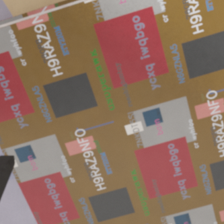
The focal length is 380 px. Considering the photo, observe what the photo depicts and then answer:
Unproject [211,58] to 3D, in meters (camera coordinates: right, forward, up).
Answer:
(0.037, 0.141, 0.020)

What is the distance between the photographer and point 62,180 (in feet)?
0.53

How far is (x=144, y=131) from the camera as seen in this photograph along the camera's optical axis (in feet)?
0.50

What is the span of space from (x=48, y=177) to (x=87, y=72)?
49 mm

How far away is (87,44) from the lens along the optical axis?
0.452 ft

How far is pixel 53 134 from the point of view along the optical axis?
152mm

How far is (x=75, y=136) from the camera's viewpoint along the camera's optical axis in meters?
0.15

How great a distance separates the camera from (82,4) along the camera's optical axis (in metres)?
0.13

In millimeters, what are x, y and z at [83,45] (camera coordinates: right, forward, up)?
(-10, 138, 24)

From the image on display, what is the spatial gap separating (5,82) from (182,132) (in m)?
0.07

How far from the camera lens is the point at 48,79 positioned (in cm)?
14.2

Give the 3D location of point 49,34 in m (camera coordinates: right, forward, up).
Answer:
(-0.022, 0.136, 0.027)

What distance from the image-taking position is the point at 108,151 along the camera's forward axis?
15.5 centimetres

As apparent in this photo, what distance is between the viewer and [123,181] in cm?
16.1

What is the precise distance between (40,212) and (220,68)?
3.78 inches
